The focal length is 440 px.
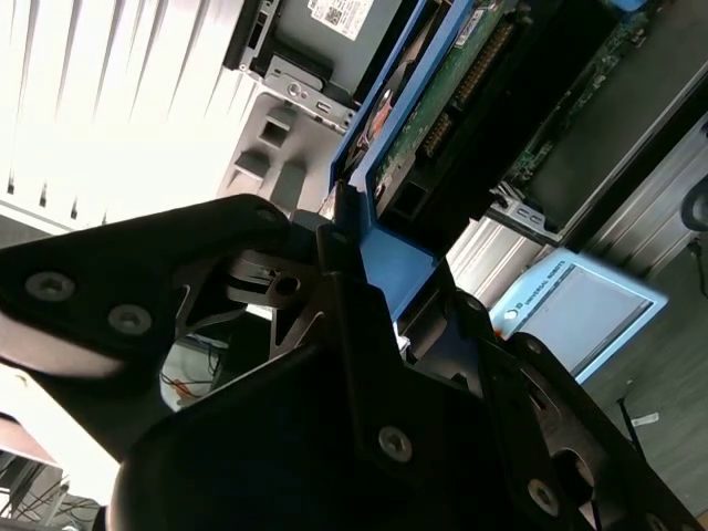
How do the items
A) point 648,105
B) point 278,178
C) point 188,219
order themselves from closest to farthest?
point 188,219, point 648,105, point 278,178

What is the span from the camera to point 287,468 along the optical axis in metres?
0.06

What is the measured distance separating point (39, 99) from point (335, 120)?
0.39 metres

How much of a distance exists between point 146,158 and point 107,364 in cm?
54.9

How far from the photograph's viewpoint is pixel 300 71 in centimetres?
33.8

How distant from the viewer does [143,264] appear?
0.08 m

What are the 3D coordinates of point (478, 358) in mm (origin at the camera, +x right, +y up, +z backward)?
(29, -22, -99)

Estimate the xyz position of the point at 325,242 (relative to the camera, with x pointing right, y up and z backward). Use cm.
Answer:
(-0.7, 0.5, -11.1)

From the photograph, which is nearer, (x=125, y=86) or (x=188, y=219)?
(x=188, y=219)

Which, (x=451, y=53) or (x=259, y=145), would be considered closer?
(x=451, y=53)

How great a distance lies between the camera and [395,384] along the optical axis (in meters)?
0.08

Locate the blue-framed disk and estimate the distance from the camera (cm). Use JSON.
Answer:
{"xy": [445, 97], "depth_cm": 12.3}

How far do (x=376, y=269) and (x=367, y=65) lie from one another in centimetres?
26.8

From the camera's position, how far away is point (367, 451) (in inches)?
2.47

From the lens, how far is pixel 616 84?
45.8 cm

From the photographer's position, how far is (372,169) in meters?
0.16

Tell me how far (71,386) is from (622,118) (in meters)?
0.48

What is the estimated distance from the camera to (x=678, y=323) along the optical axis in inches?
67.72
